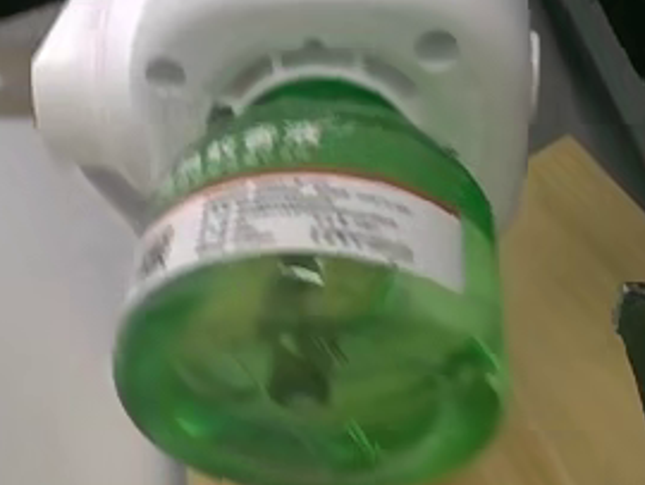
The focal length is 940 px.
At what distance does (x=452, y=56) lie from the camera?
0.386 feet

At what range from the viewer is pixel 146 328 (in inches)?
3.75

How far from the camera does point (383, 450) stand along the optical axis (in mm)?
106

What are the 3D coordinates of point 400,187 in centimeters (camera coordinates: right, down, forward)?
(0.7, -0.6, 9.7)

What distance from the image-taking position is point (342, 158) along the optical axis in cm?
9.7

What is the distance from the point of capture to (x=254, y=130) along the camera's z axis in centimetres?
10.2

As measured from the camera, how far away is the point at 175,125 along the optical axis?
0.124 m

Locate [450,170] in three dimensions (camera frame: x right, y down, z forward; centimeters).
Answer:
(1.3, -0.8, 10.5)

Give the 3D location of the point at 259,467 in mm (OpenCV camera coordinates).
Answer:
(-8, 26, 109)

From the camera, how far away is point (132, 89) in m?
0.127

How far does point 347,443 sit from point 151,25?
0.186 feet

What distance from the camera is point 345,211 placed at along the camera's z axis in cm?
9.3

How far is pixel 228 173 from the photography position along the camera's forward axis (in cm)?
9.8

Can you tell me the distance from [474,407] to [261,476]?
0.026m

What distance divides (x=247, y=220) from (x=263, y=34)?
3.3cm
